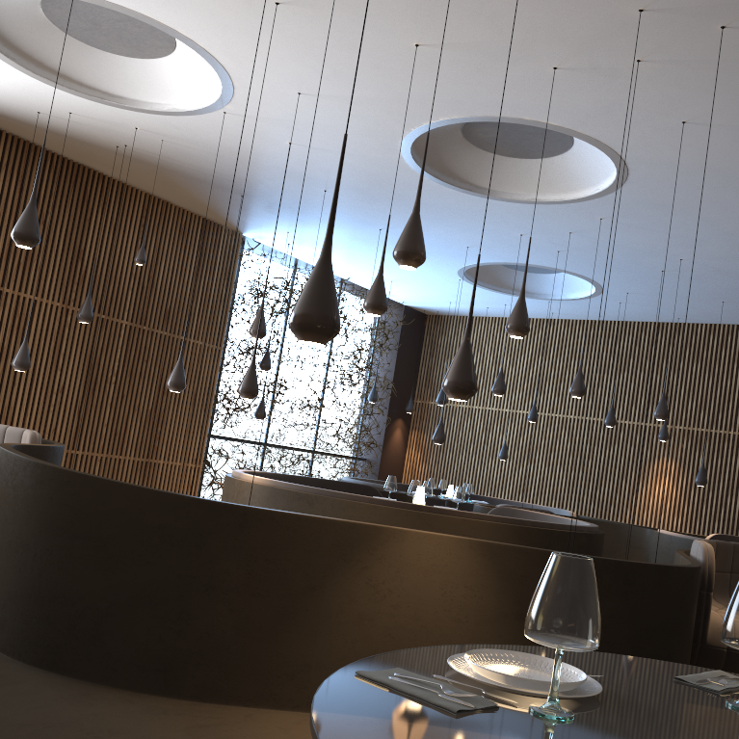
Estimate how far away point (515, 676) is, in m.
1.82
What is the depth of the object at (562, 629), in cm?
160.7
